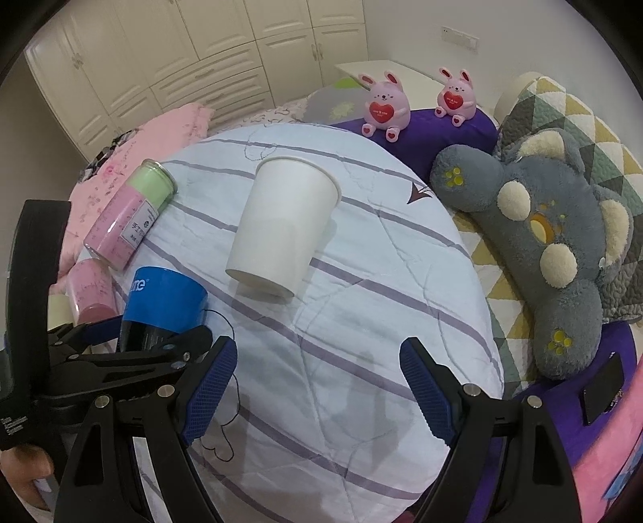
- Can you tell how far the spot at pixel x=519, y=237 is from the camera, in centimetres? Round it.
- 41 centimetres.
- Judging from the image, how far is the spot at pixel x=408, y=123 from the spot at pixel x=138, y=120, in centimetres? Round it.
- 184 centimetres.
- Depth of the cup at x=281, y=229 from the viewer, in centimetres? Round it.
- 15 centimetres.
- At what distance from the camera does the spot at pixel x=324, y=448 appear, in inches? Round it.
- 5 inches.
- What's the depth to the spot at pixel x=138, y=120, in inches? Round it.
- 47 inches.
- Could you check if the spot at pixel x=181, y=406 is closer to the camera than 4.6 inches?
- Yes.
